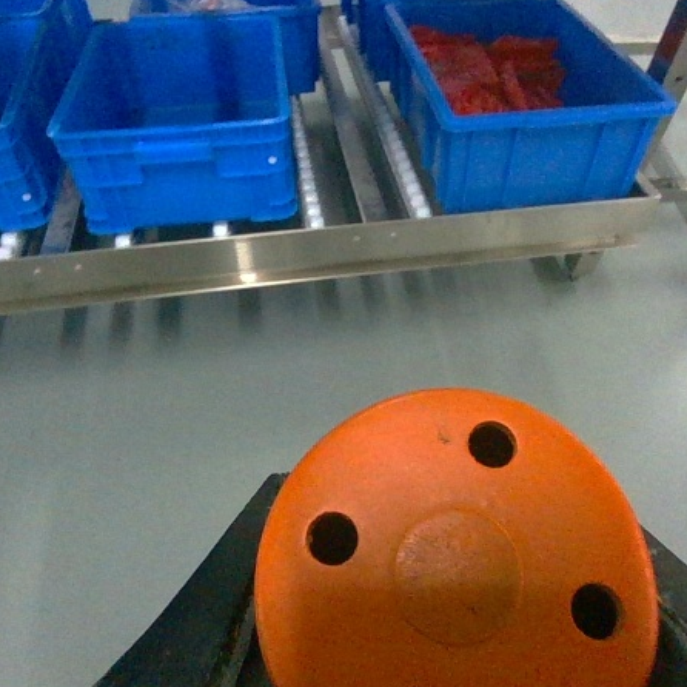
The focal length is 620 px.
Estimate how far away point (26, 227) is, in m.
0.940
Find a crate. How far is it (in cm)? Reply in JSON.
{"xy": [207, 165], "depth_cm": 87.9}
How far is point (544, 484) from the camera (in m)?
0.070
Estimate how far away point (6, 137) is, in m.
0.838
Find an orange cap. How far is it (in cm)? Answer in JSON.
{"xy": [453, 563], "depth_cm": 6.7}
